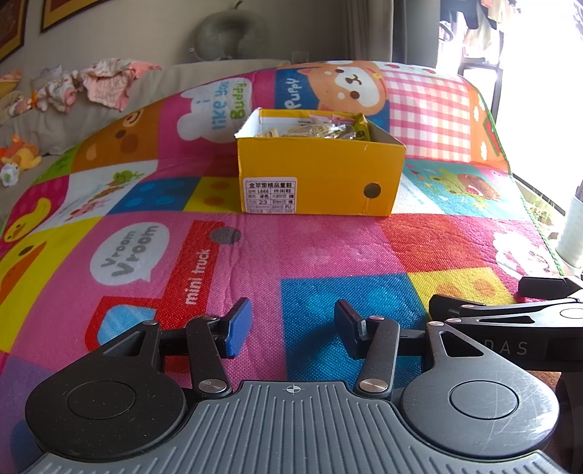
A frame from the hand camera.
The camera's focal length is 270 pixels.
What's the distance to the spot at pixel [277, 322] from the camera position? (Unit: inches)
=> 6.4 in
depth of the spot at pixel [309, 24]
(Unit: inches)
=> 37.9 in
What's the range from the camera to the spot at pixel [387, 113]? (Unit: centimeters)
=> 41.6 cm
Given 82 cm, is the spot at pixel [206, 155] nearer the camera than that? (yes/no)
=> yes
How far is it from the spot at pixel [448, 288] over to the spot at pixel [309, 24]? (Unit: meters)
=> 1.291 m
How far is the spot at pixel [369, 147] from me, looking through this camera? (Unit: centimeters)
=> 23.0 cm
